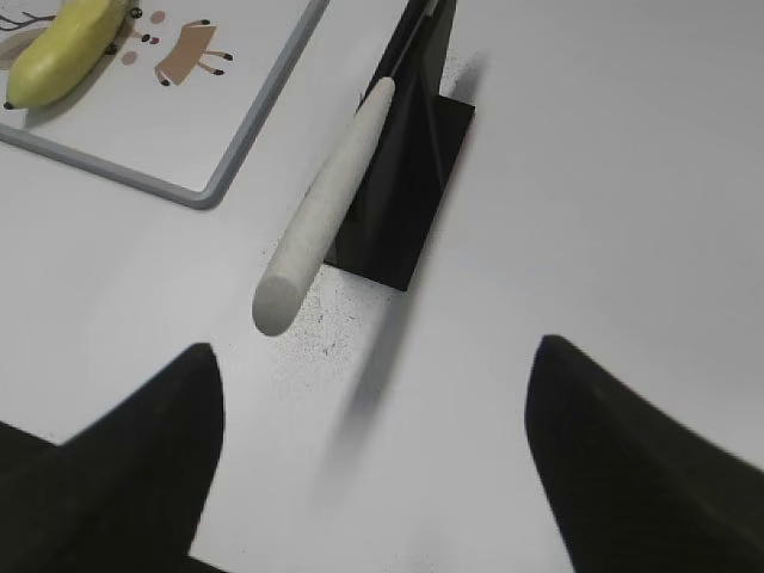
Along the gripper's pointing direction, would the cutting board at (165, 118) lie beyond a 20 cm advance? yep
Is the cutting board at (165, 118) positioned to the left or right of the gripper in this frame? left
